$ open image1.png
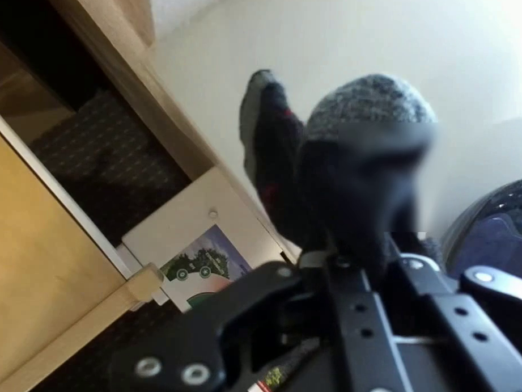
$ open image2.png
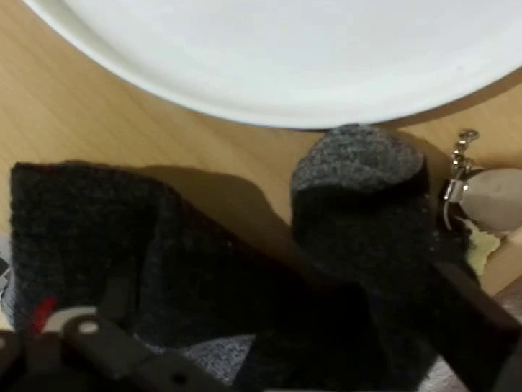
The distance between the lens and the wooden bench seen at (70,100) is 190 mm.
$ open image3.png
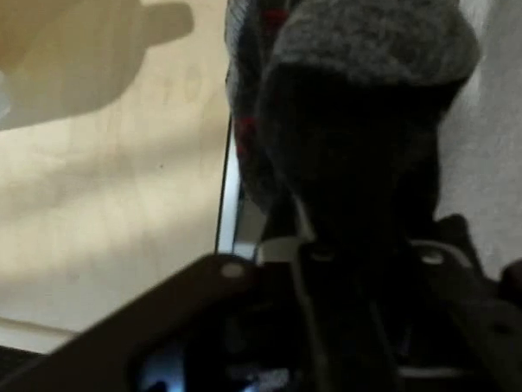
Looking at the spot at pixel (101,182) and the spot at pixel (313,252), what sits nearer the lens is the spot at pixel (313,252).
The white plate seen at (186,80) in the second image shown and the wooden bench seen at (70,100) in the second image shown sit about 44 mm from each other.
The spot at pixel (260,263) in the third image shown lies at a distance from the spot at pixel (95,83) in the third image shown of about 233 mm.
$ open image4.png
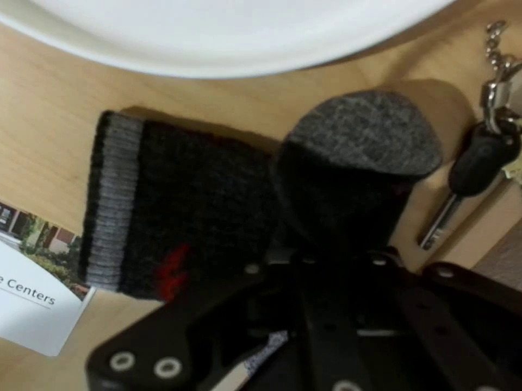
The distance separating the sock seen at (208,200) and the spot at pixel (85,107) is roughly 59 mm.
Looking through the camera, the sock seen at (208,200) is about 160 mm away.
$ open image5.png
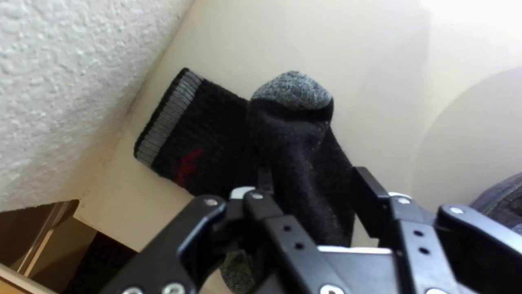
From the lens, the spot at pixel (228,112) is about 208 mm away.
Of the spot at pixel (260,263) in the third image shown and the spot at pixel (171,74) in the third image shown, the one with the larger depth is the spot at pixel (171,74) in the third image shown.
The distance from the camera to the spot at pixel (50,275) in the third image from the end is 385 mm.
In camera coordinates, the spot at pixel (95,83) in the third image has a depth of 329 mm.
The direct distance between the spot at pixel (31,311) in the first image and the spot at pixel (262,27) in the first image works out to 285 mm.
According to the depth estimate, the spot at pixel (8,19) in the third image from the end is 316 mm from the camera.
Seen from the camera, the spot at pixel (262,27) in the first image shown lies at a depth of 301 mm.
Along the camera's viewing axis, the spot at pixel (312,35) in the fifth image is 217 mm out.
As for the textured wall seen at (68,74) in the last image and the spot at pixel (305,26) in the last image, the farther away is the spot at pixel (305,26) in the last image.
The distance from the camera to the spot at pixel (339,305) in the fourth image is 97 mm.
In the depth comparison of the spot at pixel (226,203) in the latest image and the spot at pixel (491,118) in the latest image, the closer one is the spot at pixel (226,203) in the latest image.
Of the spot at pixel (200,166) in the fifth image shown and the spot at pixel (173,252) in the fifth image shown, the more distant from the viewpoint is the spot at pixel (200,166) in the fifth image shown.
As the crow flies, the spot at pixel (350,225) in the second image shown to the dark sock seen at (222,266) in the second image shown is 45 mm.
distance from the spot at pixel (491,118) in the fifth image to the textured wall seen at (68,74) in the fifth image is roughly 264 mm
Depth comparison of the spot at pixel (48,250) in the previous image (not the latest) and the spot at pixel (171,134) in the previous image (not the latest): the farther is the spot at pixel (48,250) in the previous image (not the latest).
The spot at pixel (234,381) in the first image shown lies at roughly 97 mm from the camera.
